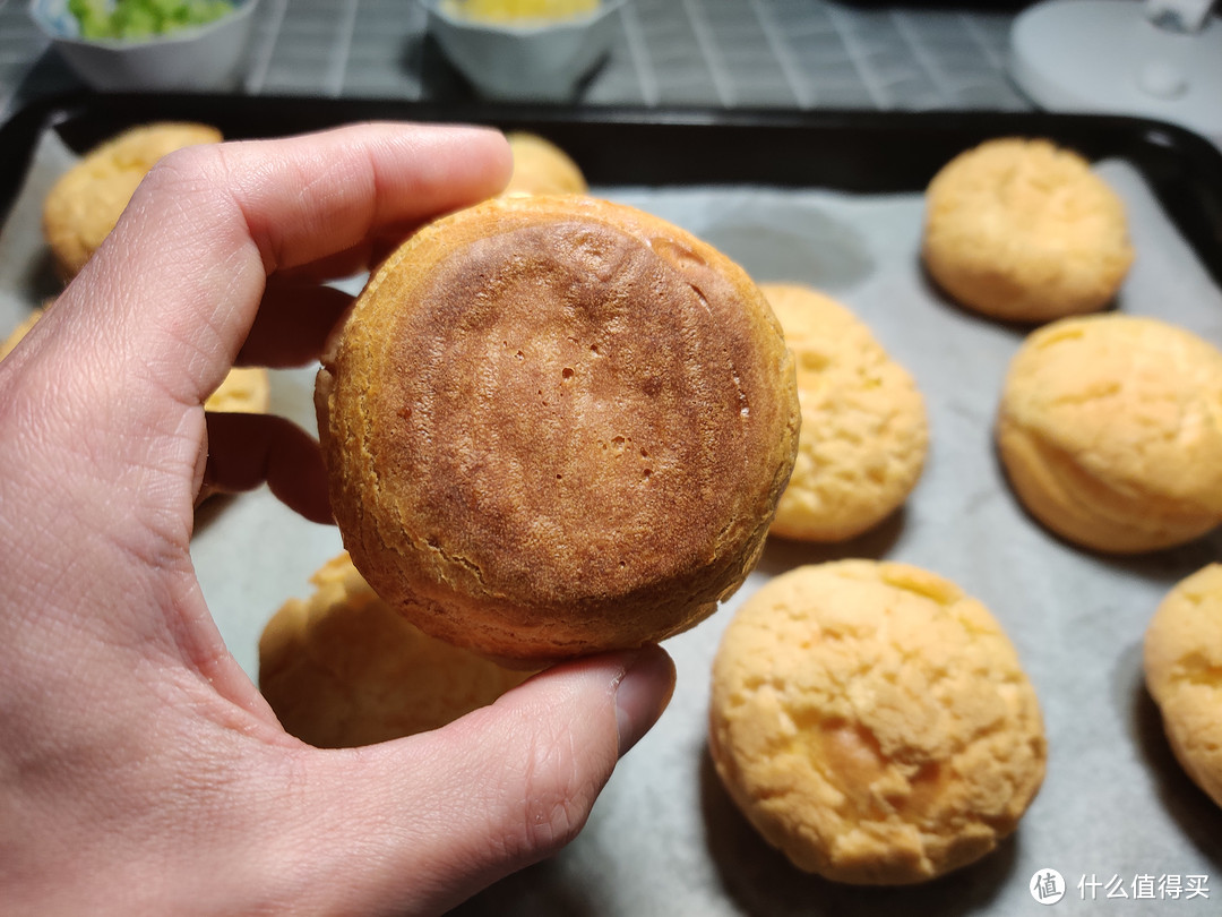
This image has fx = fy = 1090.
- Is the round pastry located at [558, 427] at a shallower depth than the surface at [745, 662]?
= Yes
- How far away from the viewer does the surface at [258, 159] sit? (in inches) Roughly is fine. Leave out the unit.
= 8
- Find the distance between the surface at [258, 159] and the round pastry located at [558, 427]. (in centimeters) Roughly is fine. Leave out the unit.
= 8
